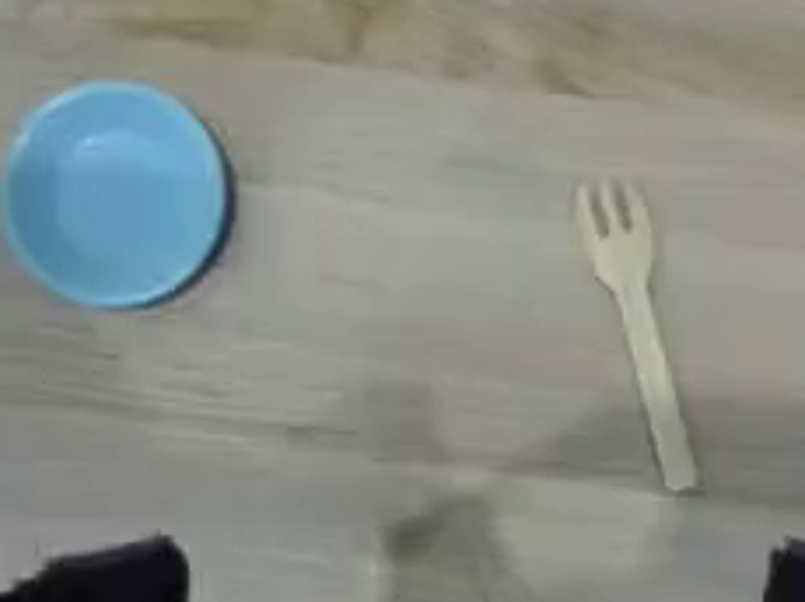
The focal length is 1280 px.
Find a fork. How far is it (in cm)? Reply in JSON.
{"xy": [614, 215], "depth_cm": 45.9}
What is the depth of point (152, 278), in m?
0.454
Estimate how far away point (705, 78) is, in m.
0.461
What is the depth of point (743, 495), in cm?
46.2
